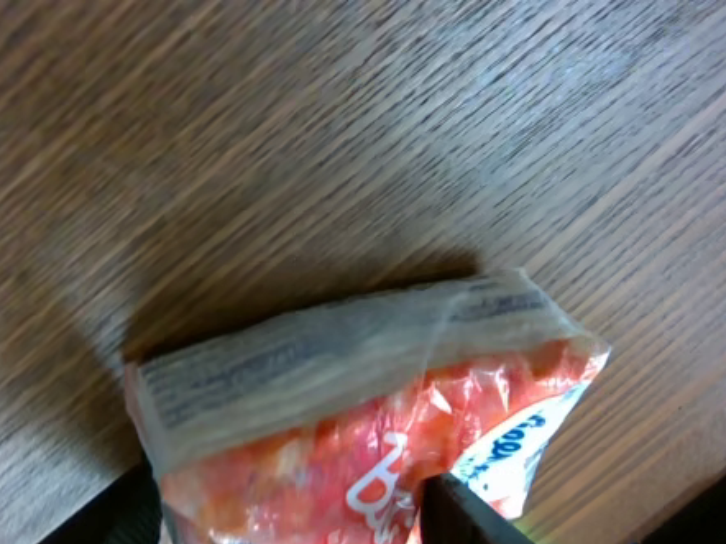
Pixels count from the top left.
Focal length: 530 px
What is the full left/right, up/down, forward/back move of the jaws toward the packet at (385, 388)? right by 0.6 inches, then up by 1.0 inches, then back by 0.2 inches
